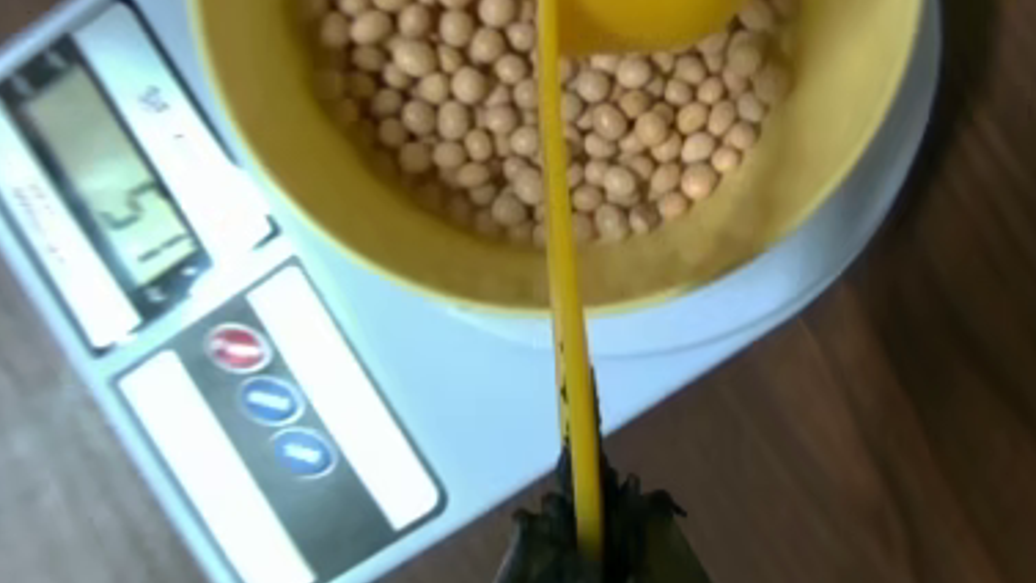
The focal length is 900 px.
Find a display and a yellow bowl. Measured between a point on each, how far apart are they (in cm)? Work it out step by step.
Display: pixel (133, 221), depth ≈ 20.7 cm
Yellow bowl: pixel (487, 279), depth ≈ 15.4 cm
Offset in the image plane ≈ 8.8 cm
Depth offset = 20.7 - 15.4 = 5.3 cm
Straight-line distance = √(offset in the image plane² + depth offset²) = √(8.8² + 5.3²) = 10.3 cm
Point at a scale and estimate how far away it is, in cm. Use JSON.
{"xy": [331, 405], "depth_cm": 20.5}
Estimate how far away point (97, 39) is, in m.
0.205
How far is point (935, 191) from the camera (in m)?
0.227
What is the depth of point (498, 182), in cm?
17.9
